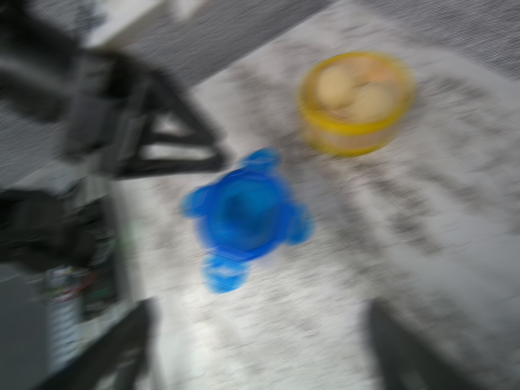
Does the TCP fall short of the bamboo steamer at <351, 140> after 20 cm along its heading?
Yes.
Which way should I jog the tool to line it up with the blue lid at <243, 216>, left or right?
Left.
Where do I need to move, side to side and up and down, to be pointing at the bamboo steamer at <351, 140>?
13.8 cm right, 0.1 cm up.
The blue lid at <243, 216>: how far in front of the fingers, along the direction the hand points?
Approx. 10.8 cm.
